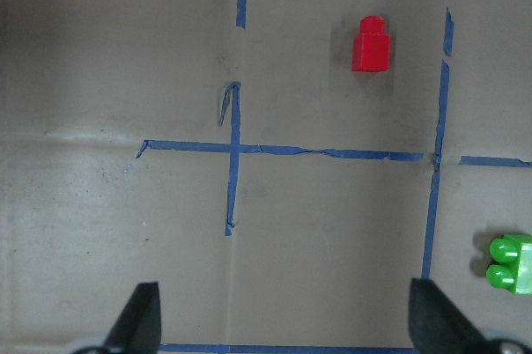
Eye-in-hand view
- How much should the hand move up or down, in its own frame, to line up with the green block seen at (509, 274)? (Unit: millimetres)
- Down 128 millimetres.
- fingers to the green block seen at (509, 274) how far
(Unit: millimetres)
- Roughly 432 millimetres.
